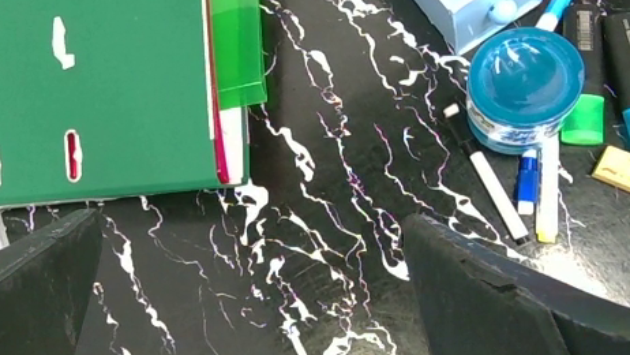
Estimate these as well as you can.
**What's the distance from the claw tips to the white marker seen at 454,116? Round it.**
30 cm

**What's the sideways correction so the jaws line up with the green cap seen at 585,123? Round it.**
23 cm to the right

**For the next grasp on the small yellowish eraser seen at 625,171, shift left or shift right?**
Right

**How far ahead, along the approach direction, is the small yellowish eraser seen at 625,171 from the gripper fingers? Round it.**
14 cm

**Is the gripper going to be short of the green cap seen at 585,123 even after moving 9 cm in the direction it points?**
Yes

